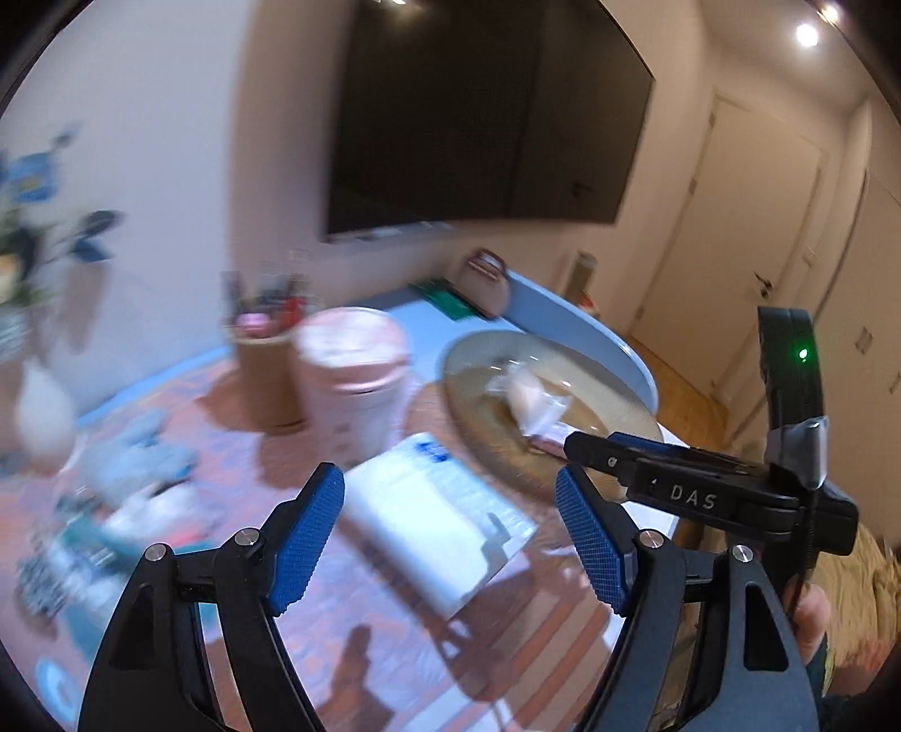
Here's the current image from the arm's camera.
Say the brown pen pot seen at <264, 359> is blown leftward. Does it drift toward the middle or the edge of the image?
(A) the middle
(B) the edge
B
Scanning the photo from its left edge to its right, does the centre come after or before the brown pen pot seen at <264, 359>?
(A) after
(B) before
A
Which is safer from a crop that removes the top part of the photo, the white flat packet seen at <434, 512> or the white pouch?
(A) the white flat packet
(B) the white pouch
A
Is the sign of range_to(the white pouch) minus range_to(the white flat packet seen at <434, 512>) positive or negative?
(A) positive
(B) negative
A
